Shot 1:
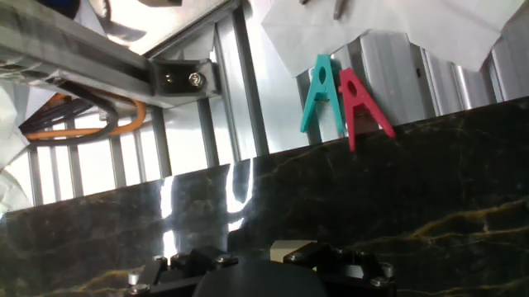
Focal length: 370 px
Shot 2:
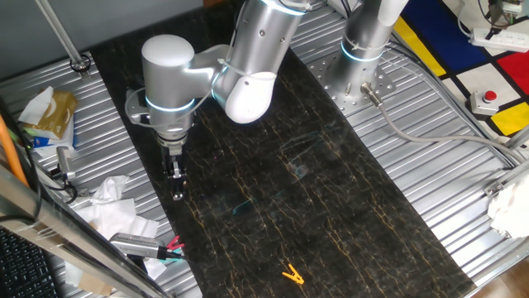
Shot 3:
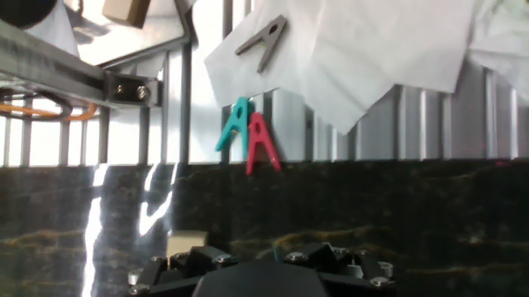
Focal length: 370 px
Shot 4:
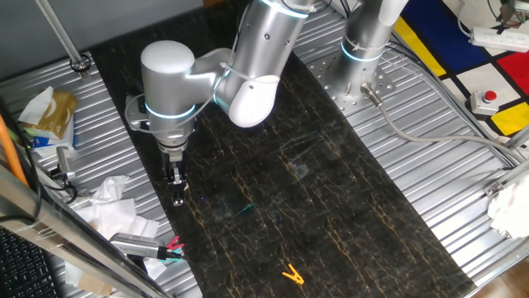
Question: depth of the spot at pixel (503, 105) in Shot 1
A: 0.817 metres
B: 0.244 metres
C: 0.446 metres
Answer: B

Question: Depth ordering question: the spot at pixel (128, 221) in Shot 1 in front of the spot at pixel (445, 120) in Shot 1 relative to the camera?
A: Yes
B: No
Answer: B

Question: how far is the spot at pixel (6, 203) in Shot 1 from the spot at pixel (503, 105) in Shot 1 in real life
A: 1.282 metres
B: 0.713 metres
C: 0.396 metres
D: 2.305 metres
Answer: C

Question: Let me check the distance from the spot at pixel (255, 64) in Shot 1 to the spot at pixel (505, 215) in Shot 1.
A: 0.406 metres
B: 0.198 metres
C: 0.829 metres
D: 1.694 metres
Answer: B

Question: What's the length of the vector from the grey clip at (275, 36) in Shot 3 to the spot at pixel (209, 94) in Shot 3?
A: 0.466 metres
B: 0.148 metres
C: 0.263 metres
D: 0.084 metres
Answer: D

